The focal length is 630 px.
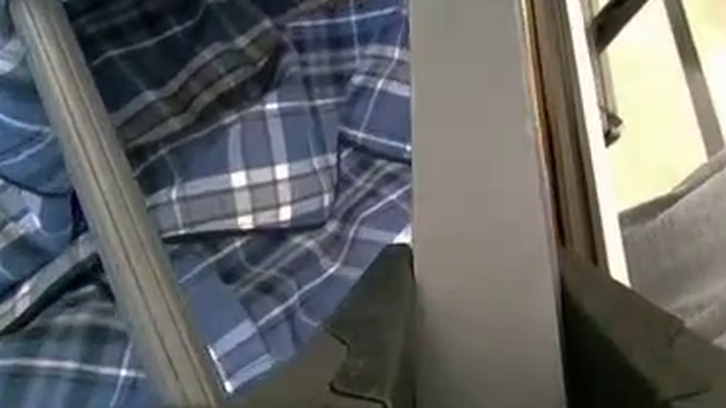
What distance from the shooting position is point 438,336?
0.089 meters

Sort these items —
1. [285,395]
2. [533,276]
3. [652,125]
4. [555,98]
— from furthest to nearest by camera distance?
[652,125] → [555,98] → [533,276] → [285,395]

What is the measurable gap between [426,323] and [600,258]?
10.45 inches

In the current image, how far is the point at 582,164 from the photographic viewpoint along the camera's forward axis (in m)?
0.359

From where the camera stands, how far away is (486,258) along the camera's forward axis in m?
0.090

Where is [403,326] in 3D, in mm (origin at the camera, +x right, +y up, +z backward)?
(5, -14, -75)

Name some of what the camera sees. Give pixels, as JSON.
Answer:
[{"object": "grey hanger", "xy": [457, 71]}]

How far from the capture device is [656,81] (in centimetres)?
157.7

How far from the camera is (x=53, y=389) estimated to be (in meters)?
0.237

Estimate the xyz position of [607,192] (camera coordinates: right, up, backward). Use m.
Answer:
(0.141, 0.007, -0.352)

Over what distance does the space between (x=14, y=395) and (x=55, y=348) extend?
19 mm

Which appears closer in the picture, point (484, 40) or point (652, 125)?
point (484, 40)

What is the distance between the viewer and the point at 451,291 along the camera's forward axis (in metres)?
0.090

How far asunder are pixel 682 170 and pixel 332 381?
1597 mm

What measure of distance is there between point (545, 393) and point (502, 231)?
0.023 metres

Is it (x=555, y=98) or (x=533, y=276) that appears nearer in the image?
(x=533, y=276)

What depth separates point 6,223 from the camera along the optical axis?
242mm

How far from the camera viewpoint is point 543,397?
8.4 cm
